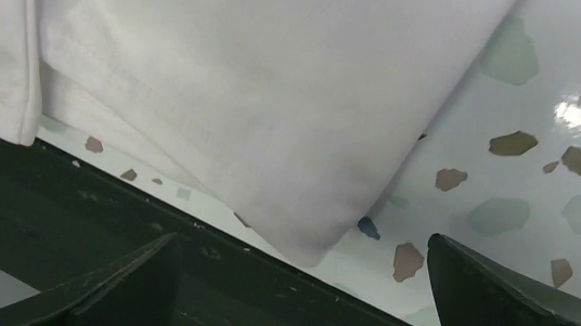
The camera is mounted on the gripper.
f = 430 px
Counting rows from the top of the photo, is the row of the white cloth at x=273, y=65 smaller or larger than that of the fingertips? The row number is smaller for the white cloth at x=273, y=65.
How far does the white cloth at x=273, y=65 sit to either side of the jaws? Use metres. From here, 0.010 meters left.
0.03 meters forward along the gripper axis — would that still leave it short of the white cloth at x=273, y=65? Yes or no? Yes.
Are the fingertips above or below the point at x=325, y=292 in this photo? In the photo, the fingertips are above the point at x=325, y=292.
